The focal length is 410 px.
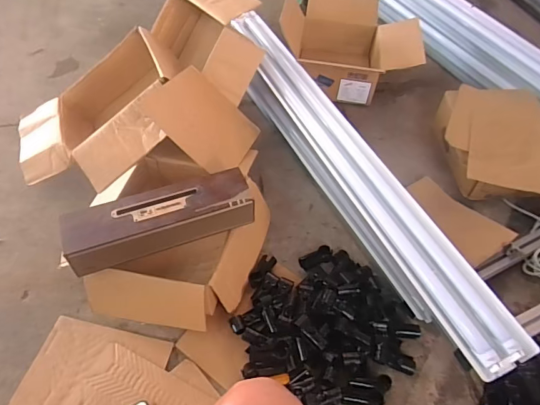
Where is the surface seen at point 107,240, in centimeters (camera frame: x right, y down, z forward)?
(-30.9, 7.2, 77.9)

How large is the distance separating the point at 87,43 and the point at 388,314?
4.798 ft

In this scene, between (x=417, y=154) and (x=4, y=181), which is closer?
(x=4, y=181)

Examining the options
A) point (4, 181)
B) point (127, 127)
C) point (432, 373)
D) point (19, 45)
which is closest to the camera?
point (432, 373)

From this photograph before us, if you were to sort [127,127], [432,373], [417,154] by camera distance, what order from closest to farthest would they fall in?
[432,373] → [127,127] → [417,154]

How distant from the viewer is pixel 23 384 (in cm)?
81.5

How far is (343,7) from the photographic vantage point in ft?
5.34

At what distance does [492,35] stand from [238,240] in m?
1.40

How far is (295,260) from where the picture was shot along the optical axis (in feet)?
3.31

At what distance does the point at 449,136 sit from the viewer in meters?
1.19

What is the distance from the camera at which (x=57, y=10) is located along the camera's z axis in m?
1.72

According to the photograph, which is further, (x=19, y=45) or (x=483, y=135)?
(x=19, y=45)

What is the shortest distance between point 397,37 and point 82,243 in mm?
1292

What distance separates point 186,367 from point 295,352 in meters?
0.23

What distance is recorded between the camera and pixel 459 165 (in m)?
1.16

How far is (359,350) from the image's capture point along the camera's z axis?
2.815ft

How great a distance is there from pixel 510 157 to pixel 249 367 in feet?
3.05

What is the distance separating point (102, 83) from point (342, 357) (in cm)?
99.2

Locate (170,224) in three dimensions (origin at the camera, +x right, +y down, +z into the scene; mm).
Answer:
(-195, 42, 807)

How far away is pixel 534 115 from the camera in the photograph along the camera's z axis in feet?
4.07

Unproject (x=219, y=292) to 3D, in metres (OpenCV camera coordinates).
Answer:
(-0.105, 0.188, 0.854)

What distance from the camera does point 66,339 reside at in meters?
0.87

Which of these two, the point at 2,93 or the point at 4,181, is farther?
the point at 2,93
